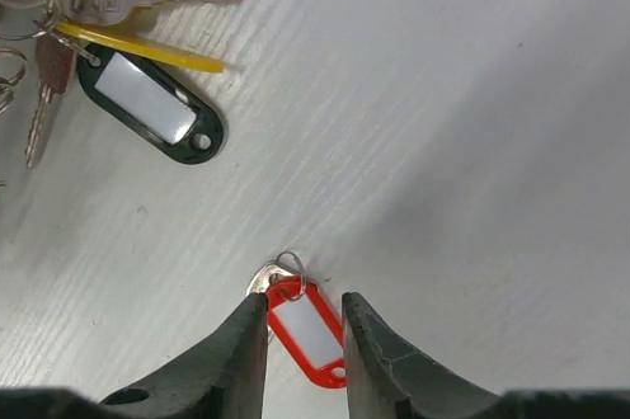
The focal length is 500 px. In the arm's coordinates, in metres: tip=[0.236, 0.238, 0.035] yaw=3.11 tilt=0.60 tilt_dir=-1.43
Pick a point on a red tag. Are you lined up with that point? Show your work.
Red tag: at (301, 319)
Where the gripper would land if it went straight down: (314, 271)
Offset right in the image ~ -0.005 m
Offset up in the image ~ -0.019 m
Image right, in the arm's axes = (cos(yaw), sin(yaw)) = (cos(3.11), sin(3.11)) = (-1.000, 0.032)
Image up, in the arm's axes = (-sin(yaw), cos(yaw)) = (-0.032, -1.000)
Move = offset right * image right + offset up * image up = -0.005 * (-1.000, 0.032) + (-0.019) * (-0.032, -1.000) = (0.006, 0.019) m
New position = tip + move = (0.236, 0.238) + (0.006, 0.019) = (0.242, 0.257) m
Length of the move = sqrt(0.006**2 + 0.019**2) = 0.01992 m
Lined up (within 0.02 m)? 0.01992 < 0.02, so yes
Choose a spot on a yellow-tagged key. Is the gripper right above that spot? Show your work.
Yellow-tagged key: at (100, 34)
Where the gripper would land if it went straight down: (314, 271)
Offset right in the image ~ -0.057 m
Offset up in the image ~ 0.075 m
Image right, in the arm's axes = (cos(yaw), sin(yaw)) = (cos(3.11), sin(3.11)) = (-1.000, 0.032)
Image up, in the arm's axes = (-sin(yaw), cos(yaw)) = (-0.032, -1.000)
Move = offset right * image right + offset up * image up = -0.057 * (-1.000, 0.032) + 0.075 * (-0.032, -1.000) = (0.055, -0.077) m
New position = tip + move = (0.236, 0.238) + (0.055, -0.077) = (0.291, 0.161) m
Length of the move = sqrt(0.055**2 + (-0.077)**2) = 0.095 m
Lined up (within 0.02 m)? 0.095 >= 0.02, so no
